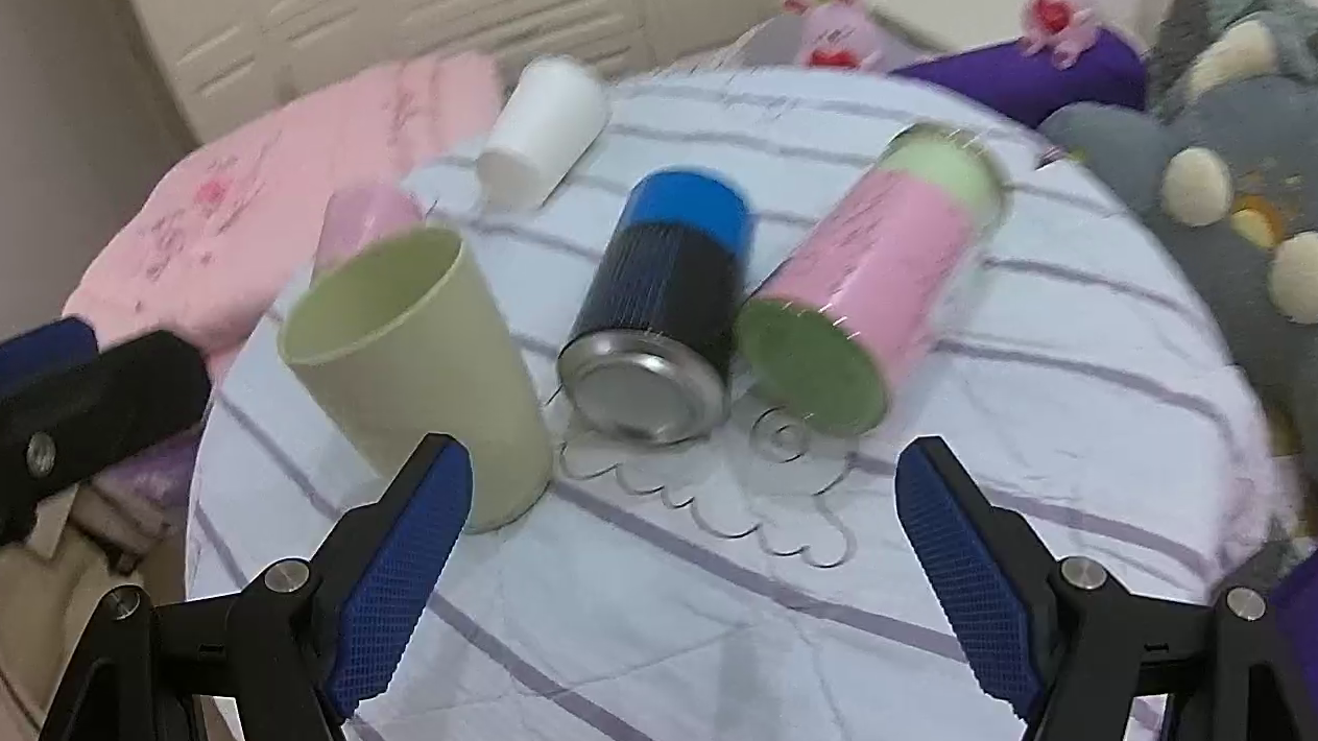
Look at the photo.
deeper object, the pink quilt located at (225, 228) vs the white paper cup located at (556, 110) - the pink quilt
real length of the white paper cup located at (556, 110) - 11.0 cm
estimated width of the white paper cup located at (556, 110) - 5.8 cm
